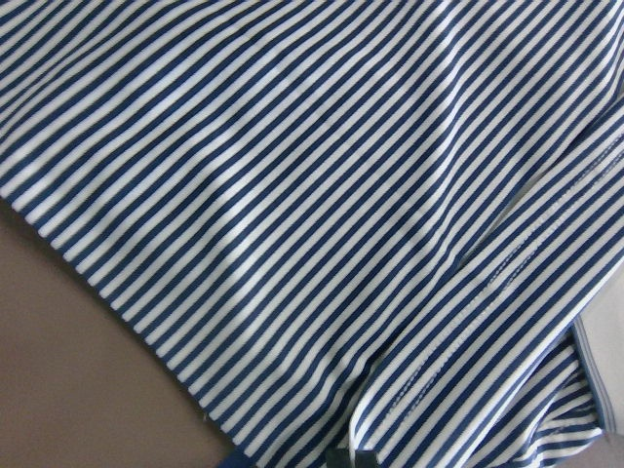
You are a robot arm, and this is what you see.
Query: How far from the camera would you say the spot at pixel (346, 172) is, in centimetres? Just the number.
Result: 19.2
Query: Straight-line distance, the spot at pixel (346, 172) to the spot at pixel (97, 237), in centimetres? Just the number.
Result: 10.2
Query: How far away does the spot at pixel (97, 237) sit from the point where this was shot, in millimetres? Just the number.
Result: 171
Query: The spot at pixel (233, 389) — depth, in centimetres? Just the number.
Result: 17.3
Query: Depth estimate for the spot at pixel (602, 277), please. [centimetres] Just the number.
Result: 19.7
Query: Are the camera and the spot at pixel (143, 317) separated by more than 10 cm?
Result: yes
